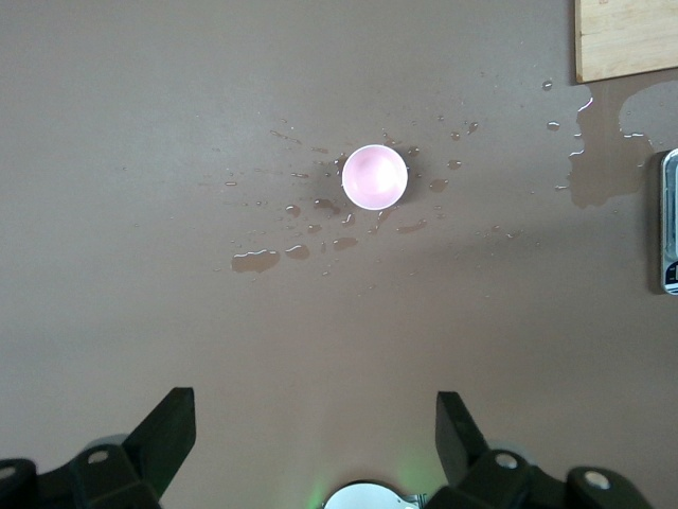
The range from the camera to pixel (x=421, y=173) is 566 millimetres.
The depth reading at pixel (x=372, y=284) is 608 millimetres.
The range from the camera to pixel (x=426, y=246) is 591 millimetres.
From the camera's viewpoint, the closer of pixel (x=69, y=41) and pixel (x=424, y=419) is pixel (x=69, y=41).
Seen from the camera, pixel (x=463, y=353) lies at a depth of 630 millimetres.
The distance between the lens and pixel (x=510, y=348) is 625 millimetres.
